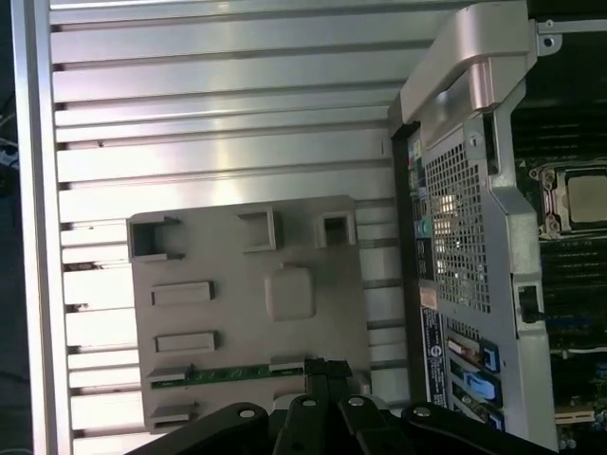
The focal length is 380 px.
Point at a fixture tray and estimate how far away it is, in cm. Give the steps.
Pixel: (217, 313)
Edge pixels: (136, 324), (364, 300)
Span in pixels = sqrt((364 - 136)^2 + (324 - 300)^2) = 229 px
Real span ≈ 21.6 cm
Distance from the camera = focal length * real span / span in pixels = 380 * 21.6 / 229 = 35.8 cm
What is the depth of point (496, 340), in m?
0.220
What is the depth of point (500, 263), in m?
0.210
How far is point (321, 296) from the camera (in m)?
0.358
